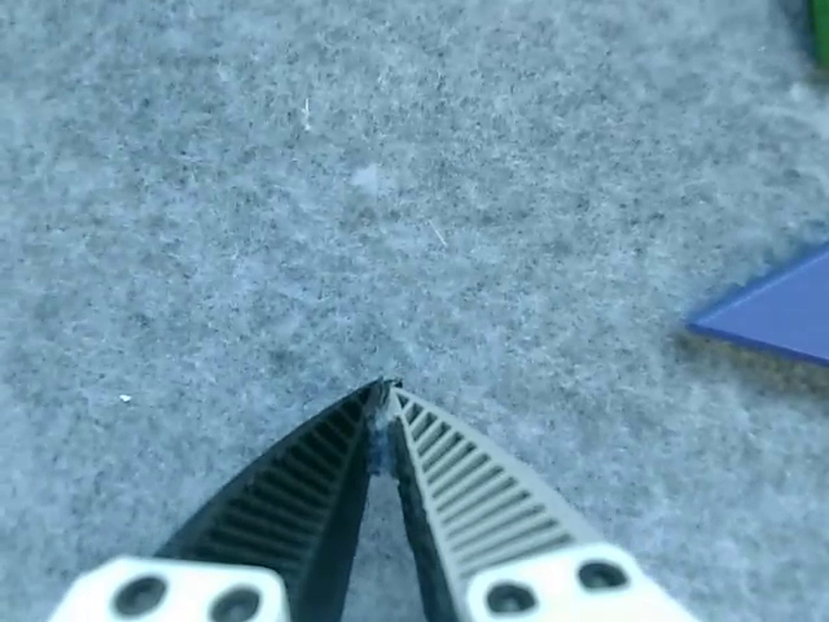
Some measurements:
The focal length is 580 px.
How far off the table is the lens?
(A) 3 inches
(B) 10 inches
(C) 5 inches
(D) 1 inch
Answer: C
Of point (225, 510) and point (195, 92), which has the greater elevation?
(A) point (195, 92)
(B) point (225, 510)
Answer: B
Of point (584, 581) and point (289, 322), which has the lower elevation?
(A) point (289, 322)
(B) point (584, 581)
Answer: A
